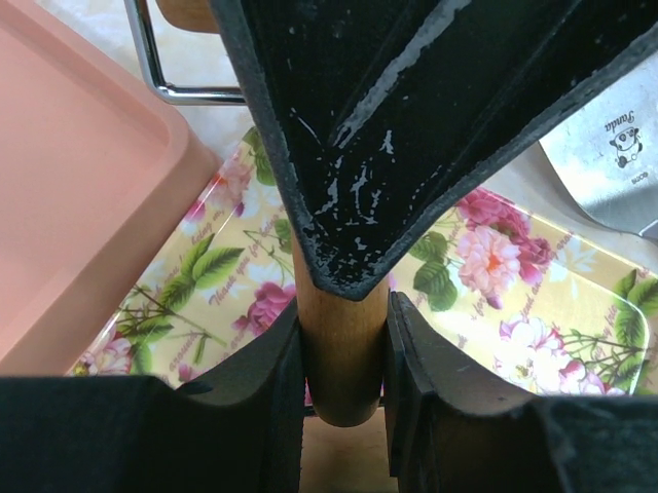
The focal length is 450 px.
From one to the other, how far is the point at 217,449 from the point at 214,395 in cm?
1.3

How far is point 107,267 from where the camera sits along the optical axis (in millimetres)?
174

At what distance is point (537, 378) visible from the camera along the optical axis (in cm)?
18.1

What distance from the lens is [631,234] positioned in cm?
20.5

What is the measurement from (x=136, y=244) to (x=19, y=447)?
0.521ft

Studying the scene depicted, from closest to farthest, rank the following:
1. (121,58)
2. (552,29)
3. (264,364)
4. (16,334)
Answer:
(552,29), (264,364), (16,334), (121,58)

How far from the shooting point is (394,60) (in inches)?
2.54

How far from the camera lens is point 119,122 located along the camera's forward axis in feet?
0.720

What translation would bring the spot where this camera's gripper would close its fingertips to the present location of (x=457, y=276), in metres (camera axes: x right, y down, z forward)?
(0.050, -0.006, 0.048)

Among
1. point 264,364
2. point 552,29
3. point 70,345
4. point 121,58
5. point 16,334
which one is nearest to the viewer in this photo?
point 552,29

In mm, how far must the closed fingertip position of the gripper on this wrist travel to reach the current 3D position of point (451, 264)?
70

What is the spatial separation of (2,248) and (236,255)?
101 mm

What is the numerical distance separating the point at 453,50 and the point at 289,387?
0.063 metres

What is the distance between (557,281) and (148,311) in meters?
0.180

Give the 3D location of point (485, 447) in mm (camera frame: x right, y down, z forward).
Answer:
(16, 21, 45)

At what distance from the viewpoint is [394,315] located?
4.72 inches

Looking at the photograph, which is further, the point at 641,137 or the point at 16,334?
the point at 641,137

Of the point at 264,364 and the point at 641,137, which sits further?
the point at 641,137

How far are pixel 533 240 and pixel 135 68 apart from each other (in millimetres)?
221

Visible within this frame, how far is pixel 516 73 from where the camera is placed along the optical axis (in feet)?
0.215

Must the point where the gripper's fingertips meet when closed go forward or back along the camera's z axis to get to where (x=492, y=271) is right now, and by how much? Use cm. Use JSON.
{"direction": "forward", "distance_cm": 4.8}

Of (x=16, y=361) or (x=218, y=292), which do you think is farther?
(x=218, y=292)

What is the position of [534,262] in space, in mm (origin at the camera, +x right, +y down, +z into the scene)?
(95, 7, 199)

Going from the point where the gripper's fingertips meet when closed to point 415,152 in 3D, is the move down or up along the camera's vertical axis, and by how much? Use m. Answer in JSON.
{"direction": "up", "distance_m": 0.035}

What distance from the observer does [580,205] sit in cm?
19.8

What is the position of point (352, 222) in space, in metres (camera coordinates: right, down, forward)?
(0.005, -0.005, 0.086)

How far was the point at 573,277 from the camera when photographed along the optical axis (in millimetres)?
197
